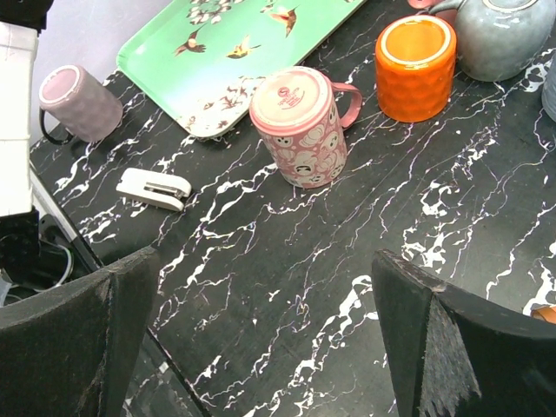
Q: What's the depth of the surface at (180,78) in this frame?
A: 60.2 cm.
Q: Need to know the nearer one: the surface at (124,73) or the surface at (295,101).
A: I'd say the surface at (295,101).
Q: the depth at the surface at (279,242)?
A: About 44.1 cm.
Q: How far away does the surface at (303,100) sit from the point where this was shot?
A: It's 37.1 cm away.
Q: hey which is further back, the surface at (486,142) or the surface at (327,51)
A: The surface at (327,51).
Q: dist the surface at (303,100) to the surface at (327,51)?
A: About 21.4 cm, straight-line.
Q: need distance the surface at (180,78) to the surface at (295,101)
A: It comes to 30.3 cm.
